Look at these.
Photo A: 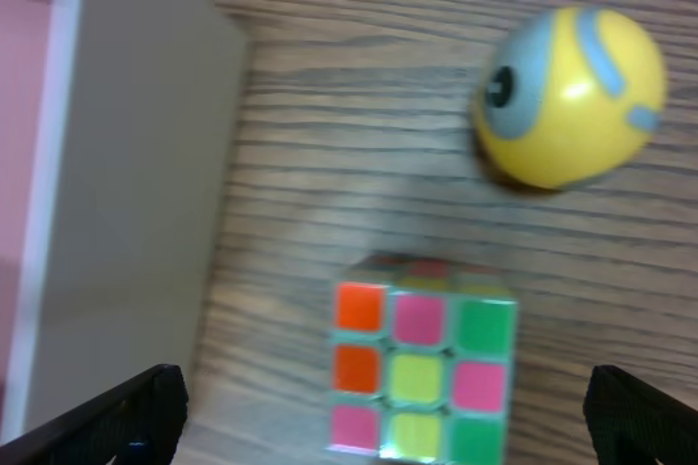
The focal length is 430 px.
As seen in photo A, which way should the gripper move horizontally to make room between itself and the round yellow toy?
left
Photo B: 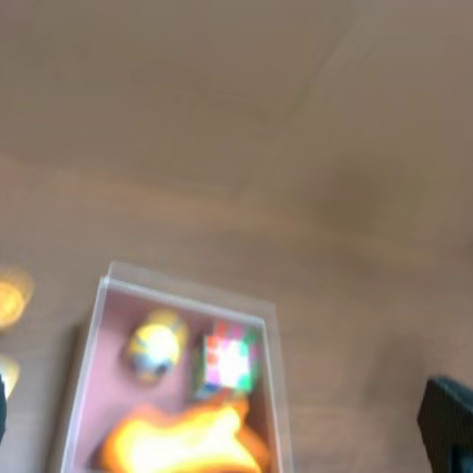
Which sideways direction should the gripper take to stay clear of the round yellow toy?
right
